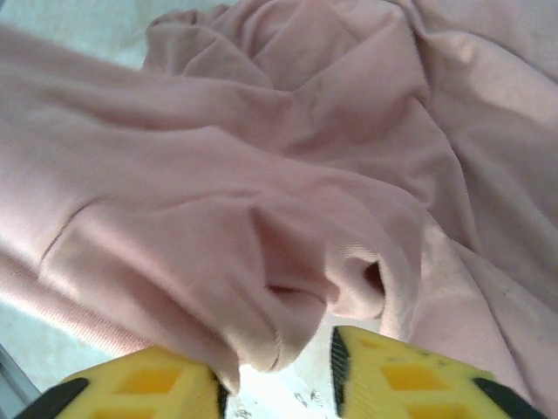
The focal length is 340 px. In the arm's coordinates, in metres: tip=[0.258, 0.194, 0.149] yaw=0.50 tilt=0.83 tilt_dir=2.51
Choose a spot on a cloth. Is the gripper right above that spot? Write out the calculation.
Cloth: at (425, 104)
Where the gripper would land: (281, 342)
Offset right in the image: about 0.047 m
Offset up in the image: about 0.134 m
Image right, in the arm's axes = (cos(yaw), sin(yaw)) = (cos(0.50), sin(0.50)) = (0.878, 0.479)
Image up, in the arm's axes = (-sin(yaw), cos(yaw)) = (-0.479, 0.878)
Move = offset right * image right + offset up * image up = 0.047 * (0.878, 0.479) + 0.134 * (-0.479, 0.878) = (-0.023, 0.140) m
Goal = tip + move = (0.258, 0.194) + (-0.023, 0.140) = (0.235, 0.334) m
Length of the move = sqrt((-0.023)^2 + 0.140^2) = 0.142 m
Lined up (within 0.02 m)? 0.142 >= 0.02, so no
